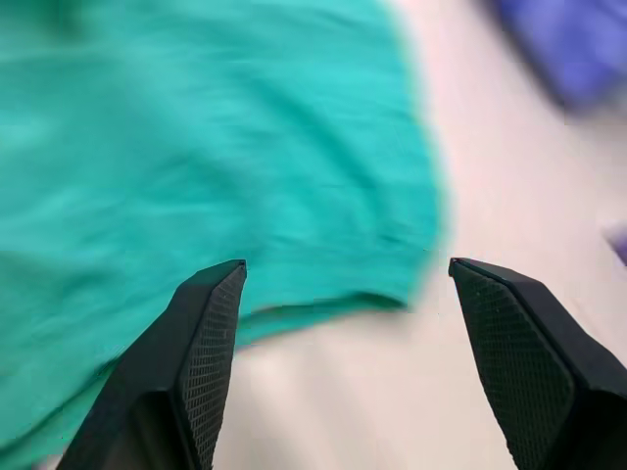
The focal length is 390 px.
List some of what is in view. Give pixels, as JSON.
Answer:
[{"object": "teal cloth", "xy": [197, 147]}]

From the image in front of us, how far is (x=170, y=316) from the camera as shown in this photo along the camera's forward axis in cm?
7.0

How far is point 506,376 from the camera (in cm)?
7.5

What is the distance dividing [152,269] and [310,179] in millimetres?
116

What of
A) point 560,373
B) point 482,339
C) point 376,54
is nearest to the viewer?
point 560,373

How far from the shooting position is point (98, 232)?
0.618 feet

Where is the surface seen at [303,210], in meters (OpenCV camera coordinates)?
(-0.003, -0.015, 0.244)

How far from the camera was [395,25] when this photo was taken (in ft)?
1.175

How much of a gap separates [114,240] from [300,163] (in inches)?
4.94

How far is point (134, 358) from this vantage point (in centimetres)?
6.2

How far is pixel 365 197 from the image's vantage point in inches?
10.49

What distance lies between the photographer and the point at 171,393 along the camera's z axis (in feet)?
0.186

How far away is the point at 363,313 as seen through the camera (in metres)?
0.237

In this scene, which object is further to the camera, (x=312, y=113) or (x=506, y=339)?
(x=312, y=113)

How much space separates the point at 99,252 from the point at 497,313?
17.4 cm

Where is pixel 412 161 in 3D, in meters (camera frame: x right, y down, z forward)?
(0.080, -0.057, 0.298)

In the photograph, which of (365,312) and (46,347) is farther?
(365,312)

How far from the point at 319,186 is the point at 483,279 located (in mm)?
178
